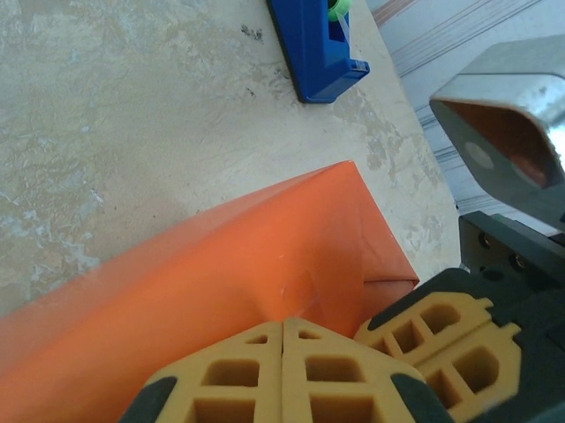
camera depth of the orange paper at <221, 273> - 0.088 m.
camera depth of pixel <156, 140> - 0.259 m.
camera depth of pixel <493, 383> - 0.089 m.
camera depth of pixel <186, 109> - 0.283 m.
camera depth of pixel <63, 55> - 0.227 m.
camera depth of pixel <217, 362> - 0.071 m.
